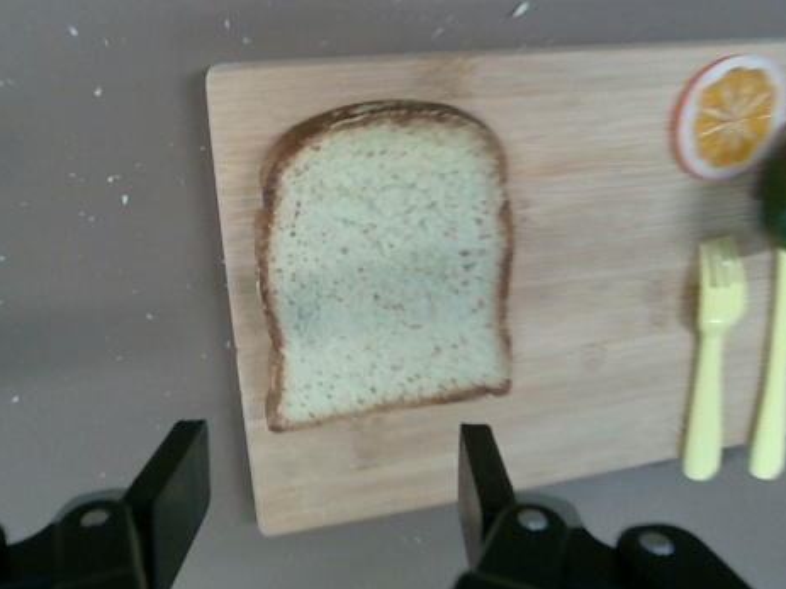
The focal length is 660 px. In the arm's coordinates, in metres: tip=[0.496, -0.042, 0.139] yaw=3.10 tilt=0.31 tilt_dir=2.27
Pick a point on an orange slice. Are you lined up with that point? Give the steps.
Orange slice: pixel (727, 116)
Spot straight below the gripper: (291, 268)
Offset right in the image ≈ 0.202 m
Offset up in the image ≈ 0.053 m
Image right, in the arm's axes = (cos(yaw), sin(yaw)) = (cos(3.10), sin(3.10)) = (-0.999, 0.042)
Image up, in the arm's axes = (-sin(yaw), cos(yaw)) = (-0.042, -0.999)
Move = offset right × image right + offset up × image up = 0.202 × (-0.999, 0.042) + 0.053 × (-0.042, -0.999) = (-0.204, -0.044) m
Target = tip + move = (0.496, -0.042) + (-0.204, -0.044) = (0.292, -0.086) m
Length of the move = √((-0.204)² + (-0.044)²) = 0.209 m
Lined up (within 0.02 m)? 0.209 ≥ 0.02, so no
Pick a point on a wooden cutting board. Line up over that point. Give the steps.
Wooden cutting board: pixel (598, 316)
Spot straight below the gripper: (291, 268)
Offset right in the image ≈ 0.153 m
Offset up in the image ≈ -0.049 m
Image right, in the arm's axes = (cos(yaw), sin(yaw)) = (cos(3.10), sin(3.10)) = (-0.999, 0.042)
Image up, in the arm's axes = (-sin(yaw), cos(yaw)) = (-0.042, -0.999)
Move = offset right × image right + offset up × image up = 0.153 × (-0.999, 0.042) + (-0.049) × (-0.042, -0.999) = (-0.151, 0.055) m
Target = tip + move = (0.496, -0.042) + (-0.151, 0.055) = (0.345, 0.013) m
Length of the move = √((-0.151)² + 0.055²) = 0.161 m
Lined up to begin with (within 0.02 m)? 0.161 ≥ 0.02, so no
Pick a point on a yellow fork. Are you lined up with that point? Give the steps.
Yellow fork: pixel (712, 350)
Spot straight below the gripper: (291, 268)
Offset right in the image ≈ 0.221 m
Offset up in the image ≈ -0.076 m
Image right, in the arm's axes = (cos(yaw), sin(yaw)) = (cos(3.10), sin(3.10)) = (-0.999, 0.042)
Image up, in the arm's axes = (-sin(yaw), cos(yaw)) = (-0.042, -0.999)
Move = offset right × image right + offset up × image up = 0.221 × (-0.999, 0.042) + (-0.076) × (-0.042, -0.999) = (-0.218, 0.085) m
Target = tip + move = (0.496, -0.042) + (-0.218, 0.085) = (0.278, 0.043) m
Length of the move = √((-0.218)² + 0.085²) = 0.234 m
Lined up (within 0.02 m)? 0.234 ≥ 0.02, so no
